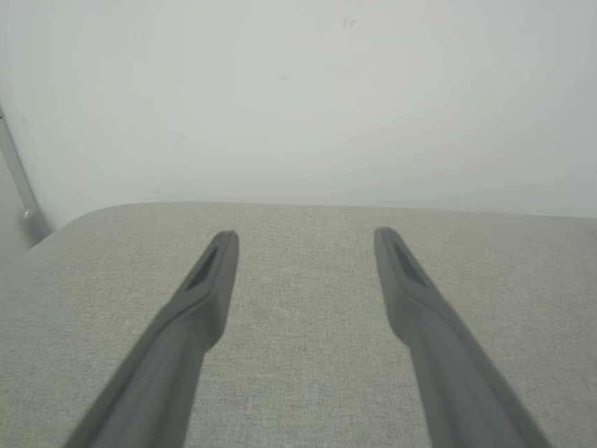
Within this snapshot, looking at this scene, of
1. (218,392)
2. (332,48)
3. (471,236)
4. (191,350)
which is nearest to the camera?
(191,350)

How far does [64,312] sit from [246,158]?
1.425 feet

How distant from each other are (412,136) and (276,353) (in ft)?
1.65

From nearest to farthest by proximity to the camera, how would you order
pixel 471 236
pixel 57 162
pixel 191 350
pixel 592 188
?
pixel 191 350
pixel 471 236
pixel 592 188
pixel 57 162

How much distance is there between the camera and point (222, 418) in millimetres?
231

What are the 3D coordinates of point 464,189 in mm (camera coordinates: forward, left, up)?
(673, -335, 69)

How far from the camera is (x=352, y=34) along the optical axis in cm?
56.0

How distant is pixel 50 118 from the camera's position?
68.9cm

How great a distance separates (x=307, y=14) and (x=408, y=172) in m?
0.34

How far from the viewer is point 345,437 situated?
0.720 feet

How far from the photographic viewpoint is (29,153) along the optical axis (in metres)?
0.74

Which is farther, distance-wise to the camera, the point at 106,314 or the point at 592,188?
the point at 592,188

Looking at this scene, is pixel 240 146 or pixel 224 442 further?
pixel 240 146

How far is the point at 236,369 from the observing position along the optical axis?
0.861 feet

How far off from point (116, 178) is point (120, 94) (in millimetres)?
181

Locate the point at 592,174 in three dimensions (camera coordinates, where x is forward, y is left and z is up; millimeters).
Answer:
(632, -583, 98)

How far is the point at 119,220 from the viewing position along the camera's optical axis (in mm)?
497

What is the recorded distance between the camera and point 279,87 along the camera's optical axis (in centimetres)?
61.4

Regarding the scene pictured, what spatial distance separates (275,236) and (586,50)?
61.3 centimetres

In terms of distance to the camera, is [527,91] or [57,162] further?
[57,162]

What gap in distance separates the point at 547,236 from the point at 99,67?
769 millimetres

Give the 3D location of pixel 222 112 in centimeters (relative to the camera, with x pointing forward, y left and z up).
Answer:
(64.7, 14.1, 20.8)

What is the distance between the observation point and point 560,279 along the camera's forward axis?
341 millimetres
